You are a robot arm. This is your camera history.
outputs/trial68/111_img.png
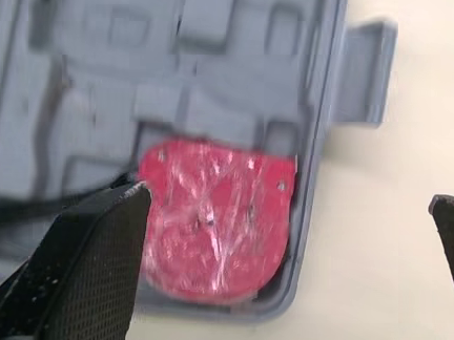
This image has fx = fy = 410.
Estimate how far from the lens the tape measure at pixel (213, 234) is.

About 150 mm

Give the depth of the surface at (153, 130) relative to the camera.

About 164 mm

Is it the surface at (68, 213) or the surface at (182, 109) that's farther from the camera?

The surface at (182, 109)

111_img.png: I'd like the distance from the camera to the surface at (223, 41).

About 162 mm

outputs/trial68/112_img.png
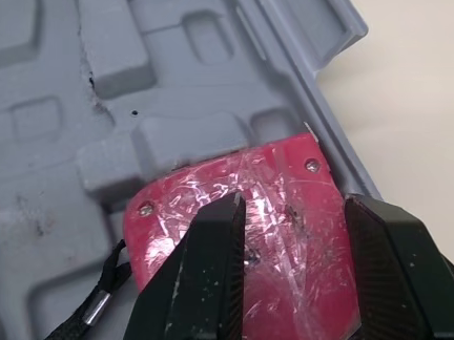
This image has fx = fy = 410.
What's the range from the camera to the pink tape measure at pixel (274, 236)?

About 102 mm

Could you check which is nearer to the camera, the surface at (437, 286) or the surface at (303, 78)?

The surface at (437, 286)

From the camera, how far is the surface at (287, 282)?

About 97 mm

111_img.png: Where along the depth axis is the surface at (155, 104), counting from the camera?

About 159 mm

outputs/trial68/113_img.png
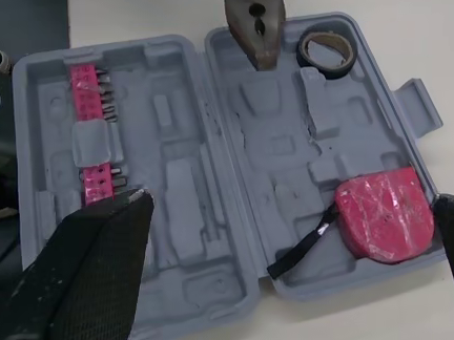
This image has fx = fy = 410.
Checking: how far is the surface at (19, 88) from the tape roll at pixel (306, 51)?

About 195 mm

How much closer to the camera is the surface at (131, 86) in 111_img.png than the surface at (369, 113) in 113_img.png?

125 mm

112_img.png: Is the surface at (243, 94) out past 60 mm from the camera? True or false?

True

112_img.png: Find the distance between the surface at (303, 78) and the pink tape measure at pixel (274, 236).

About 55 mm

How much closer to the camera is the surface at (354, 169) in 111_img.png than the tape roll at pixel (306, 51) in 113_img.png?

128 mm

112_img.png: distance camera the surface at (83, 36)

About 136 mm

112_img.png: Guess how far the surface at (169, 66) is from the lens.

About 143 mm

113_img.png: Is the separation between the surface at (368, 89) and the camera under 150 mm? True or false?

False

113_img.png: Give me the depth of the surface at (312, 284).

About 233 mm

